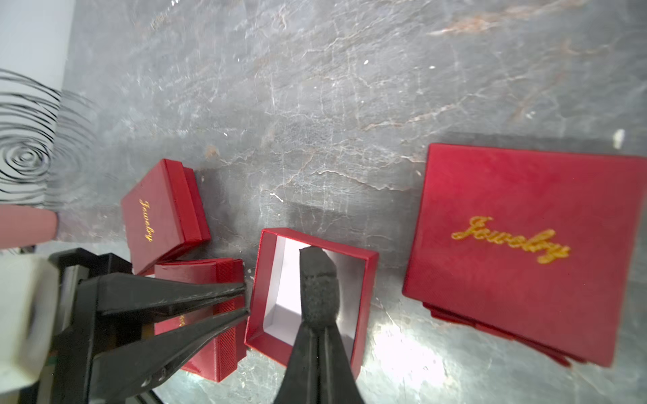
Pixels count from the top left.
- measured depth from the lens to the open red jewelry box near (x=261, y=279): 6.8 in
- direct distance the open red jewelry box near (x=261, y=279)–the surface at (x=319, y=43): 7.3 in
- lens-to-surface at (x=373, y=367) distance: 6.1 in
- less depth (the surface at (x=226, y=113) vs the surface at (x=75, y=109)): the surface at (x=226, y=113)
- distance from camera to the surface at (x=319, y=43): 7.4 in
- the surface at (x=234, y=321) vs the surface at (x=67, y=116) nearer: the surface at (x=234, y=321)
